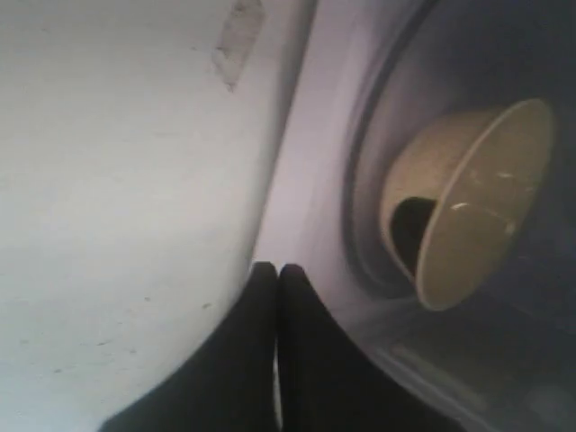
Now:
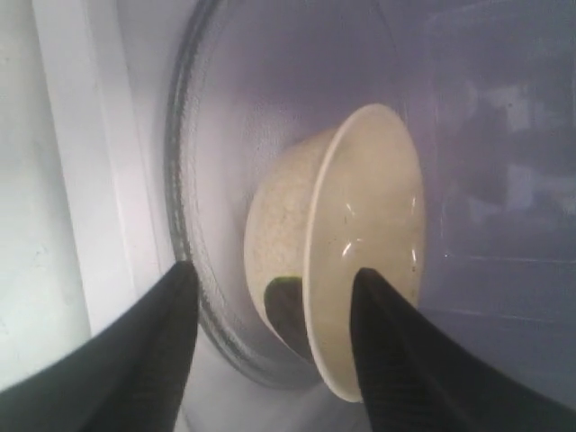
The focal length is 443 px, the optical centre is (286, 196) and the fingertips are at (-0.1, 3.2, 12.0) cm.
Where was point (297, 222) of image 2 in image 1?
[449, 162]
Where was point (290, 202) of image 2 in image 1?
[447, 148]
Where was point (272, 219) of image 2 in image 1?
[426, 156]
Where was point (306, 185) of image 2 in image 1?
[466, 140]
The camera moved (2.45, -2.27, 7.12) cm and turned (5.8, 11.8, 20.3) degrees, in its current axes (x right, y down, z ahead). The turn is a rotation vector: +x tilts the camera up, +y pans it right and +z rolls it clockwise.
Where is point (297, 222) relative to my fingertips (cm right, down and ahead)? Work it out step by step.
In image 1: (449, 162)
Lens distortion: small
Without the rotation = (449, 162) rotated by (-5.8, -11.8, -20.3) degrees = (340, 171)
Disparity in y = 171 - 222 = -51 px
Pixels from centre = 171 - 196 = -25 px
Depth = (focal length * move down - pixels from centre * move ahead) / disparity = (443 * (-2.27) - (-25) * 7.12) / (-51) = (-1005.61 - (-178)) / (-51) = -827.61 / (-51) = 16.2 cm
Right of the camera = (x - centre x) * depth / focal length = (297 - 286) * 16.2 / 443 = 0.4 cm
Down from the camera = (y - centre y) * depth / focal length = (222 - 196) * 16.2 / 443 = 1.0 cm
From the fingertips = (right, down, depth) - fingertips = (0.4, 1.0, 16.2) - (-0.1, 3.2, 12.0) = (0.5, -2.2, 4.2) cm
Between the fingers? no
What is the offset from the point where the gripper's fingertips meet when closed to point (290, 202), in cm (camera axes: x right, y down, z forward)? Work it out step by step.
In image 1: (447, 148)
Lens distortion: small
Without the rotation = (447, 148) rotated by (-5.8, -11.8, -20.3) degrees = (333, 159)
Disparity in x = 333 - 290 = 43 px
Pixels from centre = 333 - 286 = 47 px
Depth = (focal length * move right - pixels from centre * move ahead) / disparity = (443 * 2.45 - 47 * 7.12) / 43 = (1085.35 - 334.64) / 43 = 750.71 / 43 = 17.5 cm
Right of the camera = (x - centre x) * depth / focal length = (290 - 286) * 17.5 / 443 = 0.2 cm
Down from the camera = (y - centre y) * depth / focal length = (202 - 196) * 17.5 / 443 = 0.2 cm
From the fingertips = (right, down, depth) - fingertips = (0.2, 0.2, 17.5) - (-0.1, 3.2, 12.0) = (0.3, -3.0, 5.5) cm
Between the fingers? no
